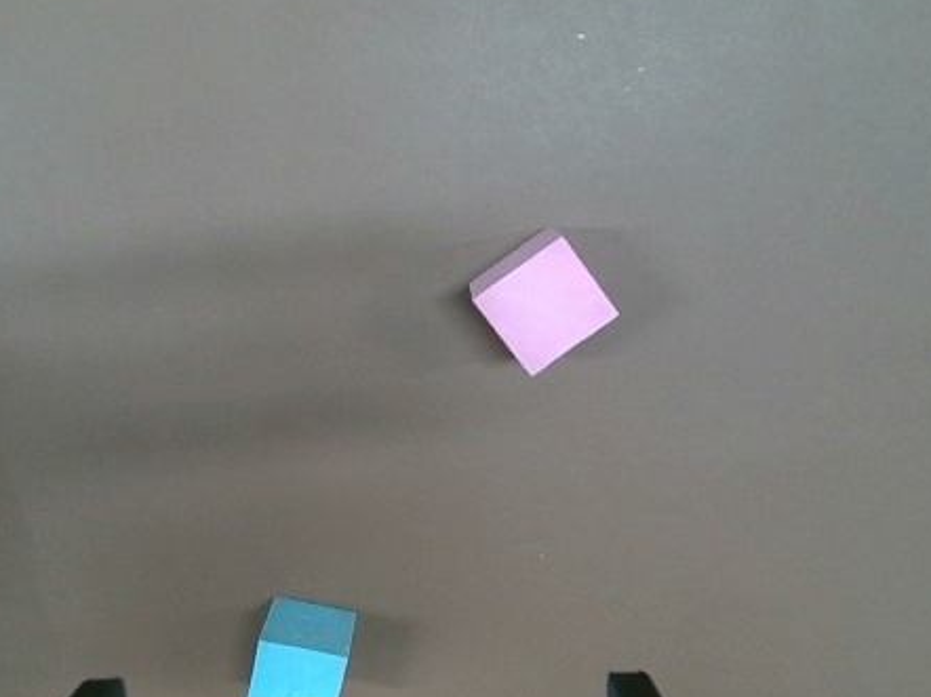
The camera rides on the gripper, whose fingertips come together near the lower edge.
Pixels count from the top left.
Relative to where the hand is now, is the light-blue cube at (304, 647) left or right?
Confirmed: left.
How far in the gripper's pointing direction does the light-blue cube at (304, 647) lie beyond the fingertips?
36.9 cm forward.
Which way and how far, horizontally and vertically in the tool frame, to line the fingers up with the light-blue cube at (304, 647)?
It's 6.6 cm left and 15.8 cm down.
